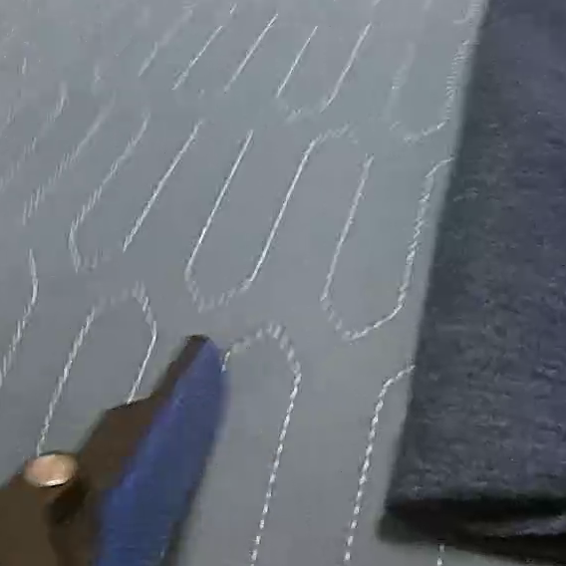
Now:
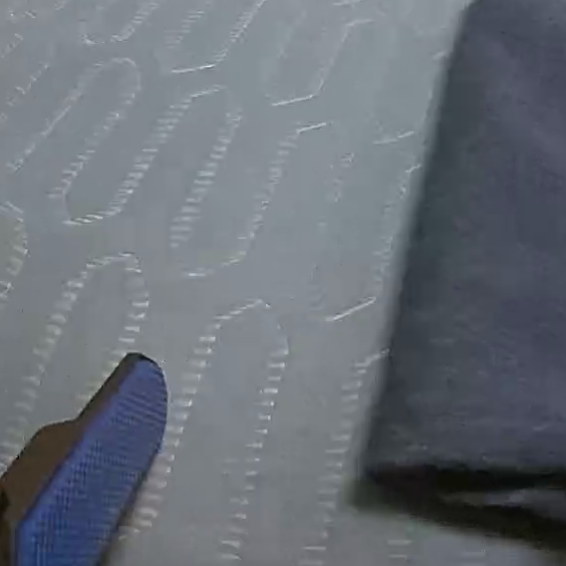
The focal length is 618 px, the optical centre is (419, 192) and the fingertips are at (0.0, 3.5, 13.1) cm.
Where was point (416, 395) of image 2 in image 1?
[435, 418]
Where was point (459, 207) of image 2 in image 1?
[489, 198]
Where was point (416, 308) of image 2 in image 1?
[439, 317]
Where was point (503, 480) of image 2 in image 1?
[542, 501]
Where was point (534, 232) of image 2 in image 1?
out of view
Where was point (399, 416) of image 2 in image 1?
[417, 443]
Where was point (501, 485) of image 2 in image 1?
[538, 512]
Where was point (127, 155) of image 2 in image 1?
[134, 192]
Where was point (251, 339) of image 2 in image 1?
[265, 367]
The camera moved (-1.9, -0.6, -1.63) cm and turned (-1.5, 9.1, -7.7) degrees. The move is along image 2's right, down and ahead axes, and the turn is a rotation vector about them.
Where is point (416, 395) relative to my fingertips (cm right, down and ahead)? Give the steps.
Match in image 1: (435, 418)
Lens distortion: small
Corrected for the turn = (435, 418) rotated by (1.5, -9.1, 7.7) degrees = (307, 396)
Parallax in x = 307 - 416 = -109 px
Pixels from centre = 307 - 419 = -112 px
Depth = (focal length * move right - pixels from centre * move ahead) / parallax = (618 * (-1.9) - (-112) * (-1.63)) / (-109) = (-1174.2 - 182.56) / (-109) = -1356.76 / (-109) = 12.4 cm
Right of the camera = (x - centre x) * depth / focal length = (416 - 419) * 12.4 / 618 = -0.1 cm
Down from the camera = (y - centre y) * depth / focal length = (395 - 192) * 12.4 / 618 = 4.1 cm
Offset = (right, down, depth) - fingertips = (-0.1, 4.1, 12.4) - (0.0, 3.5, 13.1) = (-0.1, 0.6, -0.7) cm
Between the fingers? yes
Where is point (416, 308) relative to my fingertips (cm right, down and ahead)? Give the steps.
Match in image 1: (439, 317)
Lens distortion: small
Corrected for the turn = (439, 317) rotated by (1.5, -9.1, 7.7) degrees = (325, 296)
Parallax in x = 325 - 416 = -91 px
Pixels from centre = 325 - 419 = -94 px
Depth = (focal length * move right - pixels from centre * move ahead) / parallax = (618 * (-1.9) - (-94) * (-1.63)) / (-91) = (-1174.2 - 153.22) / (-91) = -1327.42 / (-91) = 14.6 cm
Right of the camera = (x - centre x) * depth / focal length = (416 - 419) * 14.6 / 618 = -0.1 cm
Down from the camera = (y - centre y) * depth / focal length = (308 - 192) * 14.6 / 618 = 2.7 cm
Offset = (right, down, depth) - fingertips = (-0.1, 2.7, 14.6) - (0.0, 3.5, 13.1) = (-0.1, -0.8, 1.5) cm
Between the fingers? no
